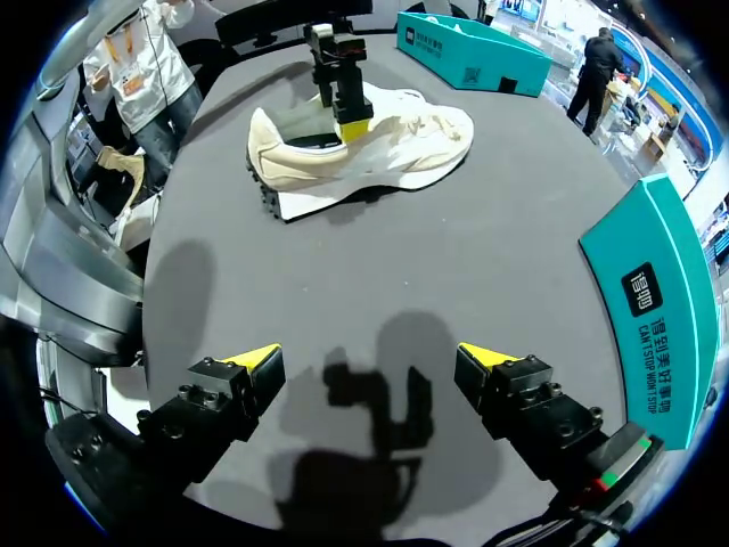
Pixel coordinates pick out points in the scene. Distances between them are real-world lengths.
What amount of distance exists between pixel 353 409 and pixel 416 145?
0.27 m

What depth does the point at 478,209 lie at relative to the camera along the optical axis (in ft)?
0.88

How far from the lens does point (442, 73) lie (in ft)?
1.37

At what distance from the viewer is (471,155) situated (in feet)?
1.01

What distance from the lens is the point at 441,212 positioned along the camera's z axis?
0.27 meters

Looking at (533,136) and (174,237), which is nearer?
(174,237)

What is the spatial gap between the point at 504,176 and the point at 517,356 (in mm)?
243

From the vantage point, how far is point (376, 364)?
0.663ft

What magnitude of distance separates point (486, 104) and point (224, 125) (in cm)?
54.9

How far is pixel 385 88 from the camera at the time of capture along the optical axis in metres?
0.40

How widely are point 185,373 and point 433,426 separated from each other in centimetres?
26.7

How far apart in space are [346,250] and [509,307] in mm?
182

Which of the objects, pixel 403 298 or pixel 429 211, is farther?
pixel 429 211

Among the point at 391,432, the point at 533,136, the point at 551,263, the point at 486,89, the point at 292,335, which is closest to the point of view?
the point at 391,432

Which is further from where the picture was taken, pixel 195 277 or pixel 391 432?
pixel 195 277

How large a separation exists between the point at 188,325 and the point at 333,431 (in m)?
0.20

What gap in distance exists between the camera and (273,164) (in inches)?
8.31

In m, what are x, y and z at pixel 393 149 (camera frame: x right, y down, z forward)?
(0.025, -0.119, 0.235)

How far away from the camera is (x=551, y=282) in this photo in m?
0.23

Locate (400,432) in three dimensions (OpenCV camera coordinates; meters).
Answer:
(0.027, 0.151, 0.174)

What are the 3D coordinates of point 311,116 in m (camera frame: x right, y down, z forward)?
(-0.065, -0.162, 0.229)

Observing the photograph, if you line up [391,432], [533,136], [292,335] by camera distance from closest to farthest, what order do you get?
[391,432]
[292,335]
[533,136]

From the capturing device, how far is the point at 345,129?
177 millimetres
